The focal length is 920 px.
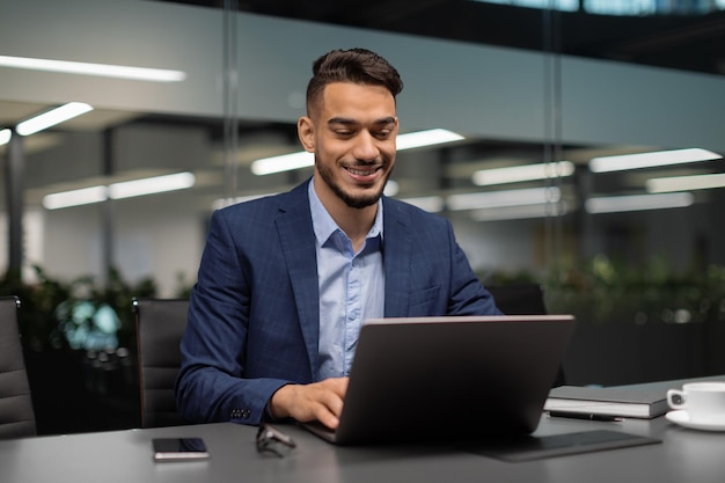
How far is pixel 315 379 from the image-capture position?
218cm

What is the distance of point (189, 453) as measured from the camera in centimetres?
143

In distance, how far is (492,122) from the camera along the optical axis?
213 inches

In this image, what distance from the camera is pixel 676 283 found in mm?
5840

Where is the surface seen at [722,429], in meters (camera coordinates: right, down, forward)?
(0.65, 0.34, 1.65)

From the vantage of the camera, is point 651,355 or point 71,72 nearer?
point 71,72

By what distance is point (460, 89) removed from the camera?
208 inches

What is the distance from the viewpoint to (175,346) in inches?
92.4

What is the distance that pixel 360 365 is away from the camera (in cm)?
140

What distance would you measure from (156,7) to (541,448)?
353cm

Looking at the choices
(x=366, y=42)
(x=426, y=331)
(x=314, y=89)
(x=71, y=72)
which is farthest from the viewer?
(x=366, y=42)

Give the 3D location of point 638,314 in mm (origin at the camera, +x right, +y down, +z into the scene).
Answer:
(1756, 464, 5824)

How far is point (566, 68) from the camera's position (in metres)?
5.65

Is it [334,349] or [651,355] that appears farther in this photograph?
[651,355]

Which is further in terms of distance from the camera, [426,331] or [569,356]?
[569,356]

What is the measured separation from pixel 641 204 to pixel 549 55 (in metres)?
1.11

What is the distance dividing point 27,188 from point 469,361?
3195 millimetres

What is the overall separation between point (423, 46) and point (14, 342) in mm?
3543

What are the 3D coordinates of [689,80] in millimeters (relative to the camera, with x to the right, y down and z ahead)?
(2050, -1009, 5742)

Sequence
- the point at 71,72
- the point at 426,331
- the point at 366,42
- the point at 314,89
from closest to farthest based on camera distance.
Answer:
the point at 426,331, the point at 314,89, the point at 71,72, the point at 366,42

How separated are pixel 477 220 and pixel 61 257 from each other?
2.39m

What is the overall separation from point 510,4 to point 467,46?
417mm

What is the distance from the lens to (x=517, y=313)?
2.80m
